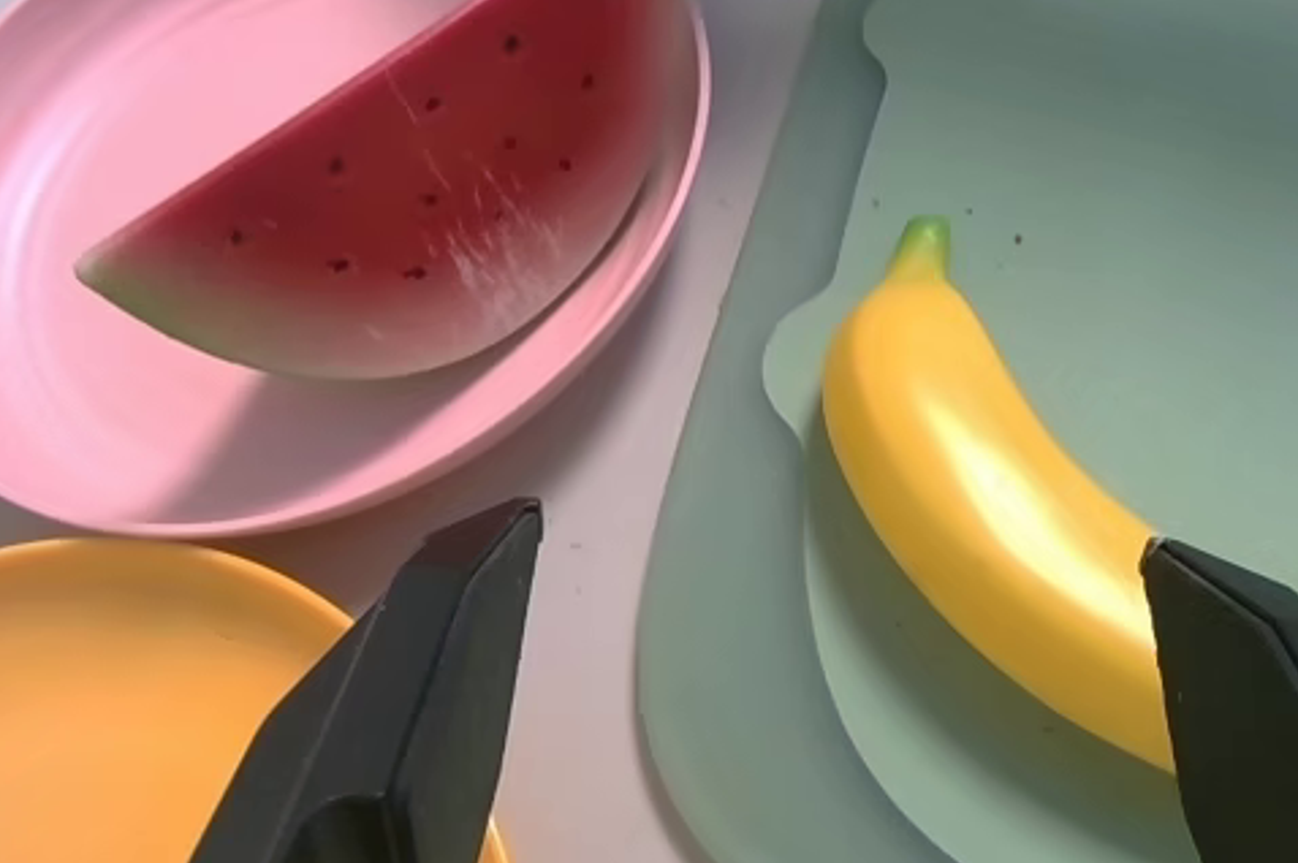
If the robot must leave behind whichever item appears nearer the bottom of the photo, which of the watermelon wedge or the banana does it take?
the watermelon wedge
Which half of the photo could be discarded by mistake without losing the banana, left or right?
left
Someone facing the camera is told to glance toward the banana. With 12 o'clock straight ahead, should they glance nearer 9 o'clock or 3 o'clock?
9 o'clock
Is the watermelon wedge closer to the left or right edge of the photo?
left
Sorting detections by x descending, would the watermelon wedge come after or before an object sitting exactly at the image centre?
after
